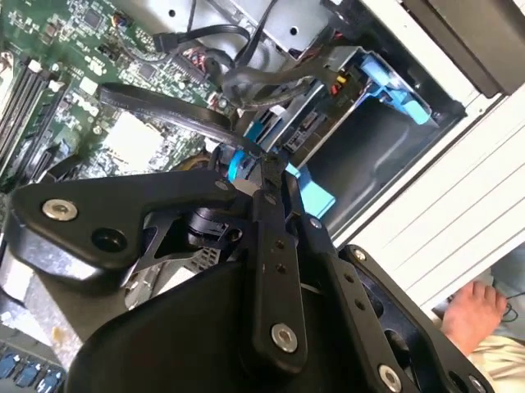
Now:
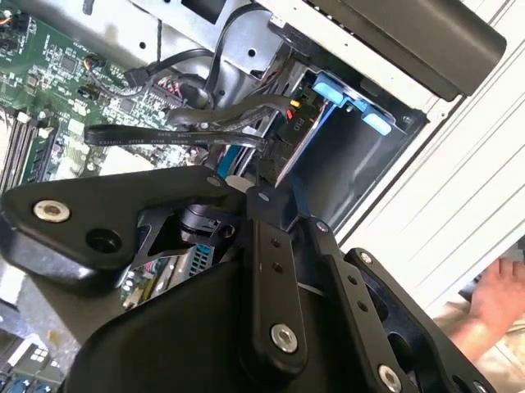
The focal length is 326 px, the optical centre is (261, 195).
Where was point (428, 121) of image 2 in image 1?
[465, 115]
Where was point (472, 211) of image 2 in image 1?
[463, 227]
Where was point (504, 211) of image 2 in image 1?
[492, 230]
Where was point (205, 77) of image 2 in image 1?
[233, 54]
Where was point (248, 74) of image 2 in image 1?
[285, 52]
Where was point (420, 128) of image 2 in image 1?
[455, 122]
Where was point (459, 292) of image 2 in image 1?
[433, 309]
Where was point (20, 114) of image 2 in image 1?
[33, 62]
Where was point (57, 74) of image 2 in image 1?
[78, 27]
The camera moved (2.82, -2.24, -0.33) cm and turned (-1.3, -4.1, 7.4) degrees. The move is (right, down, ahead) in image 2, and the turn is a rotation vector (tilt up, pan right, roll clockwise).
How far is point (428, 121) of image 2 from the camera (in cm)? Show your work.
Match in image 1: (465, 115)
Lens distortion: small
Without the rotation = (465, 115) rotated by (1.3, 4.1, -7.4) degrees = (487, 74)
Parallax in x = 487 − 428 = 59 px
Pixels from centre = 487 − 261 = 226 px
Depth = (focal length × move right − pixels from centre × move ahead) / parallax = (326 × 2.82 − 226 × (-0.33)) / 59 = (919.32 − (-74.58)) / 59 = 993.9 / 59 = 16.8 cm
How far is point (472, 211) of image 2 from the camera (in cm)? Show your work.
Match in image 1: (463, 227)
Lens distortion: small
Without the rotation = (463, 227) rotated by (1.3, 4.1, -7.4) degrees = (499, 192)
Parallax in x = 499 − 472 = 27 px
Pixels from centre = 499 − 261 = 238 px
Depth = (focal length × move right − pixels from centre × move ahead) / parallax = (326 × 2.82 − 238 × (-0.33)) / 27 = (919.32 − (-78.54)) / 27 = 997.86 / 27 = 37.0 cm
